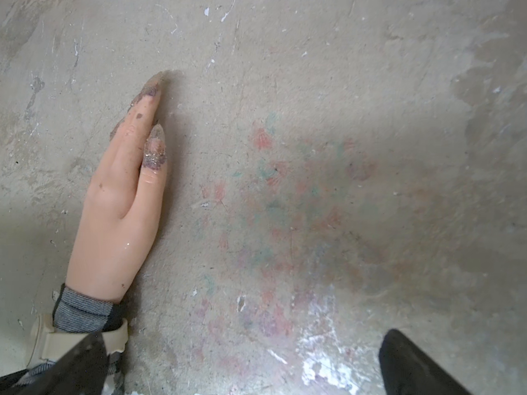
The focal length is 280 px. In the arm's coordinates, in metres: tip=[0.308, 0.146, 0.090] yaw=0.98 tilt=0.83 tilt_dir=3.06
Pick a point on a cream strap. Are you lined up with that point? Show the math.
Cream strap: pixel (62, 341)
Spot straight below the gripper: (307, 311)
Offset right in the picture: about -0.162 m
Offset up in the picture: about -0.026 m
Picture right, in the arm's axes = (cos(yaw), sin(yaw)) = (cos(0.98), sin(0.98)) = (0.557, 0.830)
Picture up, in the arm's axes = (-sin(yaw), cos(yaw)) = (-0.830, 0.557)
Move = offset right * picture right + offset up * picture up = -0.162 * (0.557, 0.830) + (-0.026) * (-0.830, 0.557) = (-0.069, -0.149) m
New position = tip + move = (0.308, 0.146) + (-0.069, -0.149) = (0.239, -0.003) m
Distance to move = sqrt((-0.069)^2 + (-0.149)^2) = 0.164 m
Lined up (within 0.02 m)? 0.164 >= 0.02, so no
